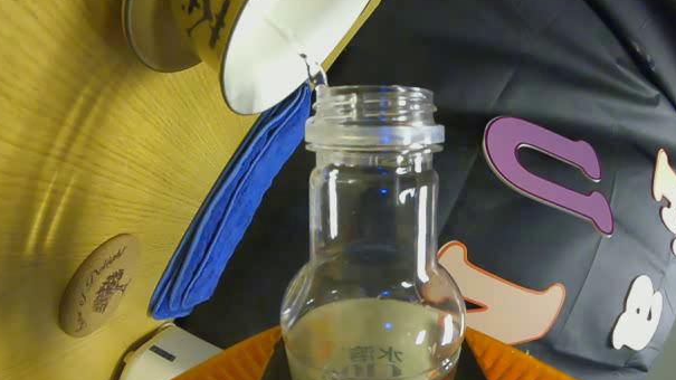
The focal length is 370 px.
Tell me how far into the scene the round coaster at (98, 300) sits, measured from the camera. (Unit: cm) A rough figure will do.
about 19 centimetres
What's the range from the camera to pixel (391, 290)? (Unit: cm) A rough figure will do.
about 10 centimetres
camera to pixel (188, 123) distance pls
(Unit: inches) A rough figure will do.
about 9 inches
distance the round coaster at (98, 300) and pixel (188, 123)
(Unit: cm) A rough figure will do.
about 15 centimetres
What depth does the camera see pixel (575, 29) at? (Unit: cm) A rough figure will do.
about 68 centimetres
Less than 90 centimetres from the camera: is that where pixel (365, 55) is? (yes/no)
yes
